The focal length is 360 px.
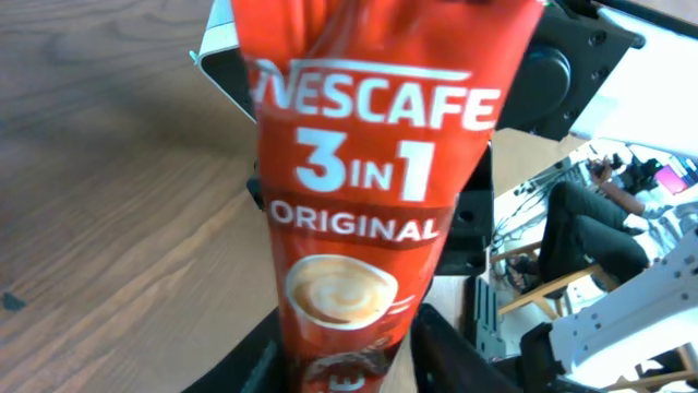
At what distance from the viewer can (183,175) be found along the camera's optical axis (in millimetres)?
408

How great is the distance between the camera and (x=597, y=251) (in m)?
1.52

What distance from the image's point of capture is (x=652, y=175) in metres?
1.92

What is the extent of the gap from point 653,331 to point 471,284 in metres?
0.34

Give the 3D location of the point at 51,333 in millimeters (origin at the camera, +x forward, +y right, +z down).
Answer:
(265, -226, 103)

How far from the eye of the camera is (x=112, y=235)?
327mm

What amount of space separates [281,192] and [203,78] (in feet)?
1.73

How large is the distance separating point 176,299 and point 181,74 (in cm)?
32.0

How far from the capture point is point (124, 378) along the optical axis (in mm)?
277

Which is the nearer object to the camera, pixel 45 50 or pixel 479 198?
pixel 479 198

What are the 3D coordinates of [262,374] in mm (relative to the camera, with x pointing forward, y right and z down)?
(66, -17, 33)

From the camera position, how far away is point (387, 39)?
5.1 centimetres

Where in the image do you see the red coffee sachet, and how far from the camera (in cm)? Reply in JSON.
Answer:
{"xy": [360, 218], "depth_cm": 6.1}

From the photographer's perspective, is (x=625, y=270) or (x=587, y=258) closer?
(x=625, y=270)

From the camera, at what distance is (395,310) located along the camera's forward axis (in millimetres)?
69

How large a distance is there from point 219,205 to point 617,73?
38.2 centimetres

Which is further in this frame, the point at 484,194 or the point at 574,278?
the point at 574,278

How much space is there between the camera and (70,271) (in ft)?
0.96
